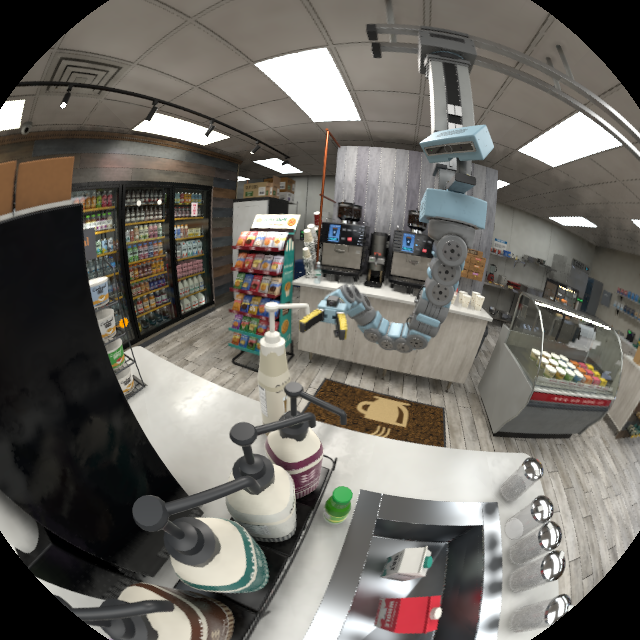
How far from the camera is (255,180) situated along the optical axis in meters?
5.159

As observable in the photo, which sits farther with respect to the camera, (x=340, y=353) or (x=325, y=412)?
(x=340, y=353)

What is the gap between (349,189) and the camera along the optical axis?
94.13 inches

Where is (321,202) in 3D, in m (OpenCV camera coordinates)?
(0.015, -1.152, 2.066)

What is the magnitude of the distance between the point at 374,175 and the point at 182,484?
9.604 feet

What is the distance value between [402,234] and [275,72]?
5.869ft

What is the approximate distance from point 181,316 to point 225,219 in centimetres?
179.4

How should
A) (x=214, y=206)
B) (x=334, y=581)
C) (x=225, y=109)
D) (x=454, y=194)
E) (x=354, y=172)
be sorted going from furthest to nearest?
1. (x=214, y=206)
2. (x=354, y=172)
3. (x=225, y=109)
4. (x=454, y=194)
5. (x=334, y=581)

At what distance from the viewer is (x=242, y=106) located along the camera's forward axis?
146.4 cm

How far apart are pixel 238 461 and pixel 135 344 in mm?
3037

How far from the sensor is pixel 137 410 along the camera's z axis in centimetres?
58.0

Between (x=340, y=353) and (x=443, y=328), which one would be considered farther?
(x=340, y=353)

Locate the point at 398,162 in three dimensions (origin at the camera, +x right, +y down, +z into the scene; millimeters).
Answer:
(889, -1783, 2089)

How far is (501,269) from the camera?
13.284 feet

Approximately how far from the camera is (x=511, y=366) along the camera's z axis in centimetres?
145.3

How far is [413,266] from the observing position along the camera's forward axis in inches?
81.32

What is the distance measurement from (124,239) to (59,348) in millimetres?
2772

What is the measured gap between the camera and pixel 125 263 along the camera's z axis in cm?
193.5

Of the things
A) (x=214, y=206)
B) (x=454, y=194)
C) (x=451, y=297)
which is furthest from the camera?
(x=214, y=206)

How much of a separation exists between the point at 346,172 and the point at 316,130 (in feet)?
2.286

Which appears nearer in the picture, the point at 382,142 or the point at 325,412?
the point at 325,412

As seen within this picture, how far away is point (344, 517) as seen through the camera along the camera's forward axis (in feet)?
1.150

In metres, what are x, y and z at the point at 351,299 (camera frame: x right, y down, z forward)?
(0.101, -0.066, 0.736)
